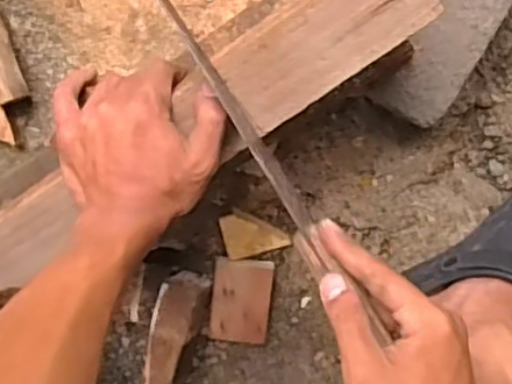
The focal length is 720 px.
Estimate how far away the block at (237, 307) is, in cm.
69.9
